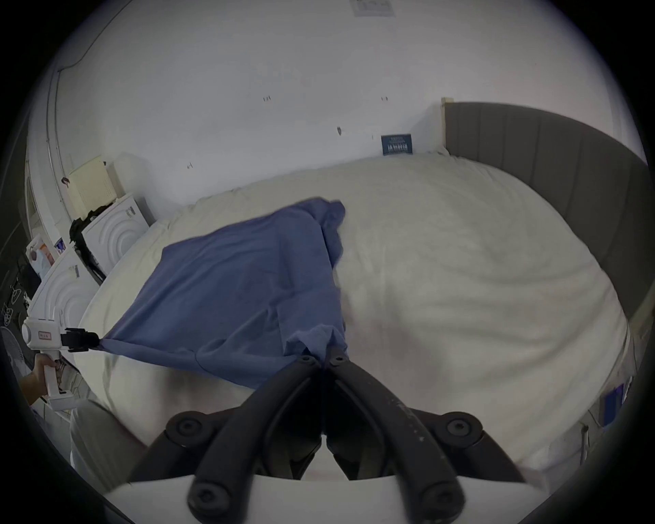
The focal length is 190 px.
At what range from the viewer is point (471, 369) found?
156 millimetres

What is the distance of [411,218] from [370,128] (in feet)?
2.64

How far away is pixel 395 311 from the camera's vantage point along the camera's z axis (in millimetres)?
240

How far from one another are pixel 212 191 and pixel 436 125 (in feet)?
4.80

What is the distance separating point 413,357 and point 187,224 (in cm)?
94.7

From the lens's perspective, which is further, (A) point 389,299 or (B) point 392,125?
(B) point 392,125

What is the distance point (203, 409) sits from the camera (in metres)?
0.17

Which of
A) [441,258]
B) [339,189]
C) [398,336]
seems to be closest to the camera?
[398,336]

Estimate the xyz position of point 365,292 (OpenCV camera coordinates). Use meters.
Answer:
(0.054, 0.044, 0.274)

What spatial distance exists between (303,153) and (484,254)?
1.02 metres

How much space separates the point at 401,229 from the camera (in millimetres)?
367

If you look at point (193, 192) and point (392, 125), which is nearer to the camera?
point (392, 125)

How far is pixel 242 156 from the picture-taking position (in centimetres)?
96.8

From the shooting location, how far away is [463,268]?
258mm

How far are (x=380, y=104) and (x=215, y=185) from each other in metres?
1.11

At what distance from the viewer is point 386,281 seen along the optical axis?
0.920 feet

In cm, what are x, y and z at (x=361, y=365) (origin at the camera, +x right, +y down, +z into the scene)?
(3.9, 11.8, 20.0)

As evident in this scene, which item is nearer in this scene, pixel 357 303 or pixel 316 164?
pixel 357 303

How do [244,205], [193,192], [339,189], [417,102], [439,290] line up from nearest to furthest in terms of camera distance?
1. [439,290]
2. [339,189]
3. [244,205]
4. [417,102]
5. [193,192]

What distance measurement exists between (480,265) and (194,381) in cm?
47.6

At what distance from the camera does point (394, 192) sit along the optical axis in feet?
1.62

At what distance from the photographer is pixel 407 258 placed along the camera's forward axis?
0.30m

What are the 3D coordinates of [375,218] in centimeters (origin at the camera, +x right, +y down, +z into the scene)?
(10.5, -9.7, 41.3)
